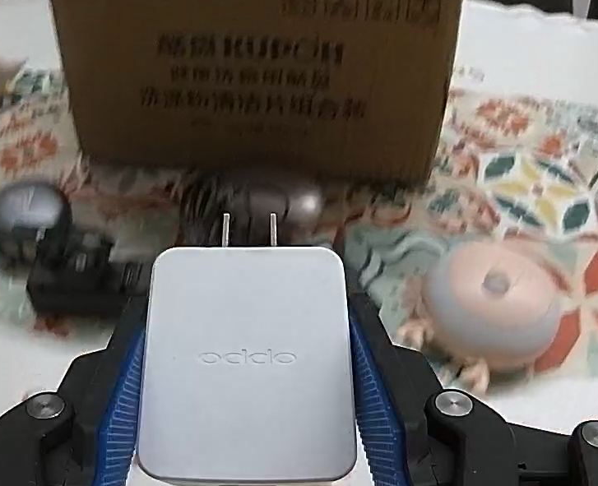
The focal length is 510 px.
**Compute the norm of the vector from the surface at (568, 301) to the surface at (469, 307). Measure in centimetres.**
approx. 8.4 centimetres

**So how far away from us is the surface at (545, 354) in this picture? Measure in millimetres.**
approx. 226 millimetres

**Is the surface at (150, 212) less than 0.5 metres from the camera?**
yes

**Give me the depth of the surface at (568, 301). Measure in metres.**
approx. 0.249 metres

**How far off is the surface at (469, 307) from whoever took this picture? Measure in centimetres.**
approx. 21.1 centimetres

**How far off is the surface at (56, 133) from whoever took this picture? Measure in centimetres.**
approx. 34.9 centimetres

